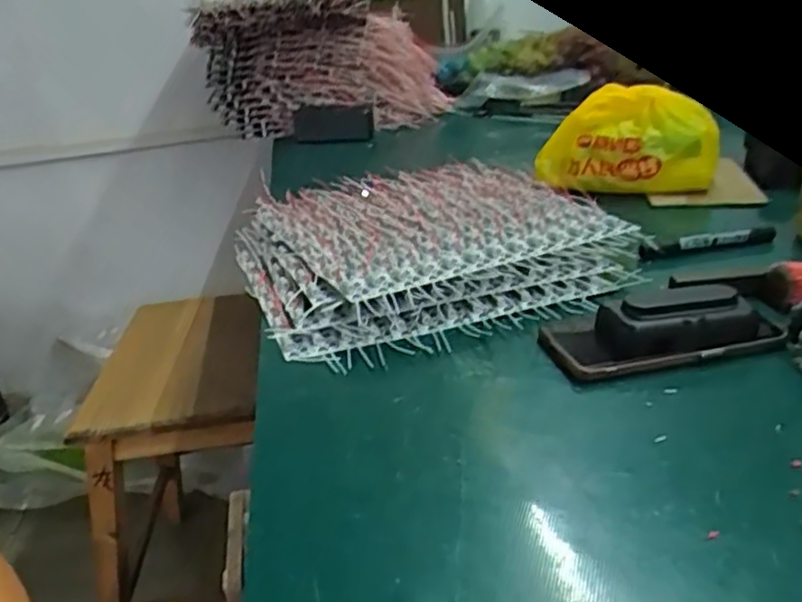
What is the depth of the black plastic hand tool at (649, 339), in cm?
49.9
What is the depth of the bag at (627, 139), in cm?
80.0
